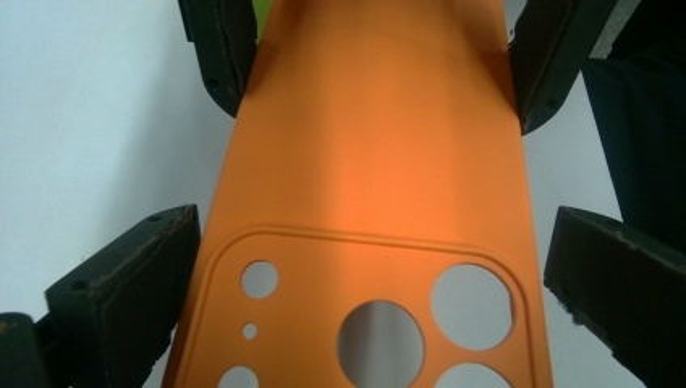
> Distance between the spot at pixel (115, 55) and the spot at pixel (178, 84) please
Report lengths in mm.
Just about 44 mm.
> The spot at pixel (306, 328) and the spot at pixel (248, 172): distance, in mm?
The distance is about 37 mm.
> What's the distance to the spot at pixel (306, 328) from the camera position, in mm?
67 mm, roughly.
